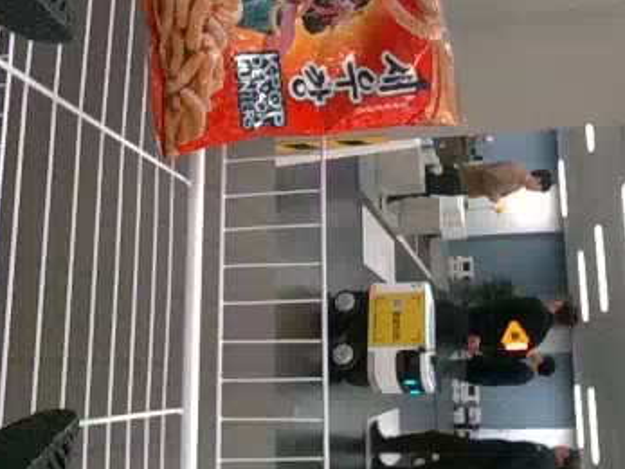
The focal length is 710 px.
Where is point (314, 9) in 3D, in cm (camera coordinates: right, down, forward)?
(0.2, -15.2, 47.9)

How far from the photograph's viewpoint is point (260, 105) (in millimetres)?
476

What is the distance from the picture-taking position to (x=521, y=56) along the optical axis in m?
1.720

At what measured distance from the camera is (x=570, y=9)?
152.5cm

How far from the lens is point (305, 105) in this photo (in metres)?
0.486

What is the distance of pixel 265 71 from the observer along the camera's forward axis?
0.471 metres

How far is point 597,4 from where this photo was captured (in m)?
1.507

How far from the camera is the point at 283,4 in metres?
0.470

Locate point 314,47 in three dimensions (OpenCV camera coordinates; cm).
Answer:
(0.2, -12.7, 48.2)

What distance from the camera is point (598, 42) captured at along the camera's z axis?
164.8 centimetres

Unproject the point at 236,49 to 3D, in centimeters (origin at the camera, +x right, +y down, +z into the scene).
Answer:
(-4.8, -12.0, 46.3)

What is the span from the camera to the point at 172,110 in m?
0.476
